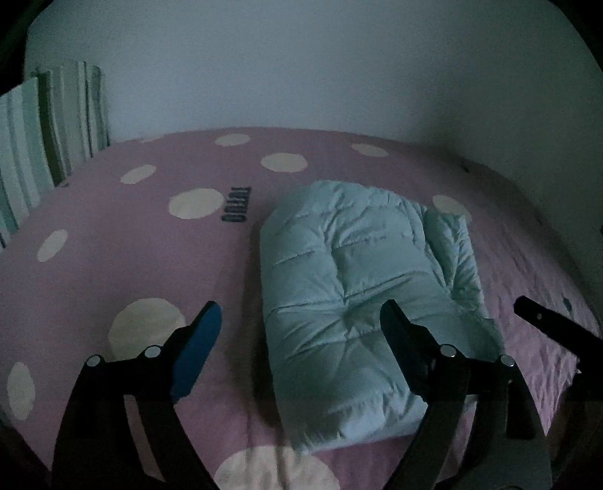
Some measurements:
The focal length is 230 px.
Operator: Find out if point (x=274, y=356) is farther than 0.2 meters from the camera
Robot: no
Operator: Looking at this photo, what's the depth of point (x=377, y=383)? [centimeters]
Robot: 11.4 centimeters
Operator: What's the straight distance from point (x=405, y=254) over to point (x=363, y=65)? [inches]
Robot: 26.6 inches
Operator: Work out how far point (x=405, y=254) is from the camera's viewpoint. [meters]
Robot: 0.204 meters
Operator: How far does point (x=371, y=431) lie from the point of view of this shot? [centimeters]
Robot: 9.9 centimeters
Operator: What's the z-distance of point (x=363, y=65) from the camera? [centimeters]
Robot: 54.8 centimeters
